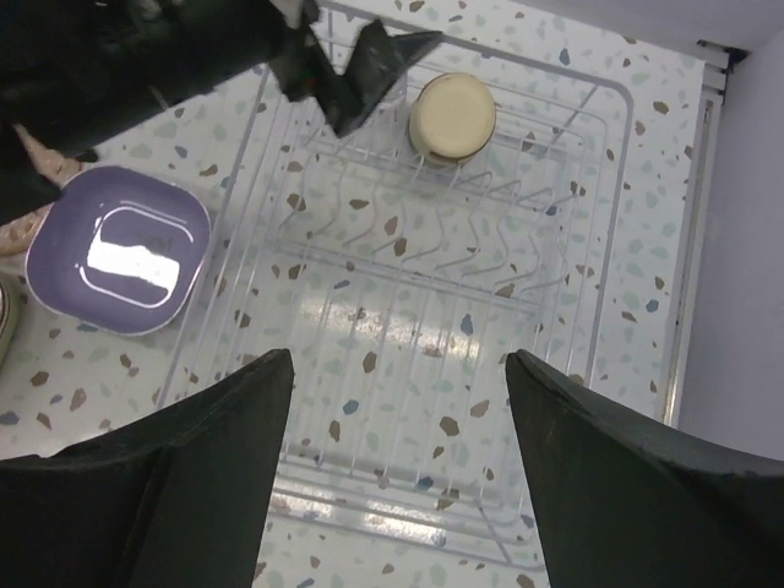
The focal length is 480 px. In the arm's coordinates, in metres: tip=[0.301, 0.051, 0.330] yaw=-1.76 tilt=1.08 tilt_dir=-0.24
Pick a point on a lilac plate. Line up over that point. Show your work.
Lilac plate: pixel (118, 250)
Spot straight below the gripper: (372, 385)
Offset right in the picture ~ -0.244 m
Offset up in the picture ~ 0.126 m
Picture right, in the arm's axes = (cos(yaw), sin(yaw)) = (cos(-1.76), sin(-1.76)) = (-0.188, -0.982)
Picture up, in the arm's axes = (-sin(yaw), cos(yaw)) = (0.982, -0.188)
Move = offset right * picture right + offset up * picture up = -0.244 * (-0.188, -0.982) + 0.126 * (0.982, -0.188) = (0.170, 0.216) m
New position = tip + move = (0.301, 0.051) + (0.170, 0.216) = (0.471, 0.267) m
Length of the move = sqrt(0.170**2 + 0.216**2) = 0.275 m
Lined up before the move (within 0.02 m)? 0.275 >= 0.02, so no
